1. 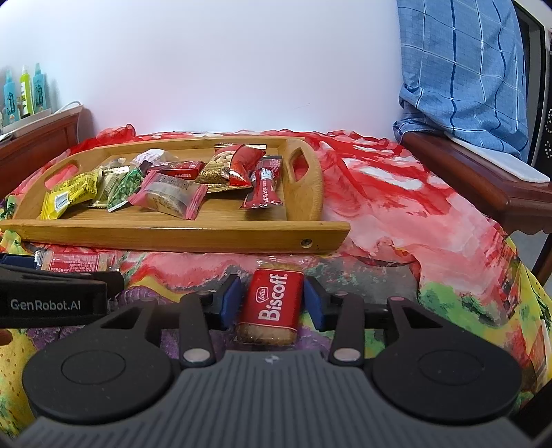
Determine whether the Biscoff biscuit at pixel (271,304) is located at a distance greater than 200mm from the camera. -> No.
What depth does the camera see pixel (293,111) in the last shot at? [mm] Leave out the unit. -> 632
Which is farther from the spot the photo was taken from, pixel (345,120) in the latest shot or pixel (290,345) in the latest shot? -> pixel (345,120) in the latest shot
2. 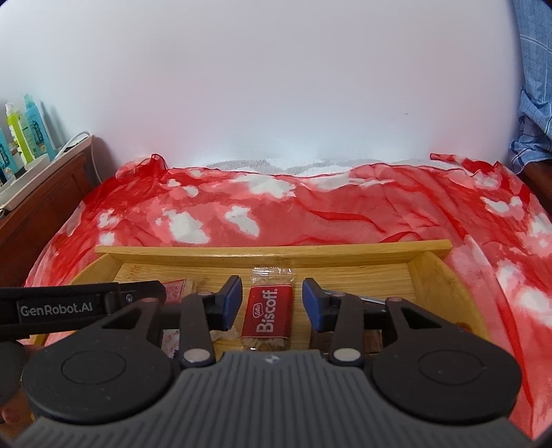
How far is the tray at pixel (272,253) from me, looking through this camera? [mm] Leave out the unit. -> 216
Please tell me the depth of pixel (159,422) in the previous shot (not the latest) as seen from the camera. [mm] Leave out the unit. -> 33
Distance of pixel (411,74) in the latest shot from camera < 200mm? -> No.
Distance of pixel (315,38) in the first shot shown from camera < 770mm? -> Yes.
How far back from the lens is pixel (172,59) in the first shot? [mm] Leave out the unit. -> 555
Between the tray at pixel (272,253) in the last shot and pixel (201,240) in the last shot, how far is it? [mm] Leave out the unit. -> 106
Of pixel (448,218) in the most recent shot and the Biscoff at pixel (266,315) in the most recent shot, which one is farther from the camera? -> pixel (448,218) in the most recent shot
